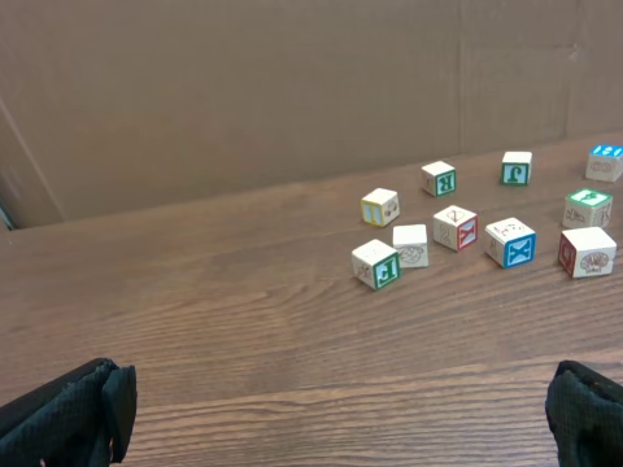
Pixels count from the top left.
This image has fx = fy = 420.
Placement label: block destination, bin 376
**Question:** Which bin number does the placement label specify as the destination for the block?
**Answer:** The label specifies bin 376.

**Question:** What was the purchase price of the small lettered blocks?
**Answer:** The price of the blocks cannot be determined from the photo.

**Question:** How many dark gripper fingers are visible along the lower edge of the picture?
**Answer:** Two

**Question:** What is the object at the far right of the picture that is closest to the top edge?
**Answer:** A block with a blue-patterned top

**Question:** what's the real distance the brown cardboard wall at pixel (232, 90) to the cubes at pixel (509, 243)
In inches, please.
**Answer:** 16.5 inches

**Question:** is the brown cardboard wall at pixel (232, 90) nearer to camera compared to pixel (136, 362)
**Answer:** No

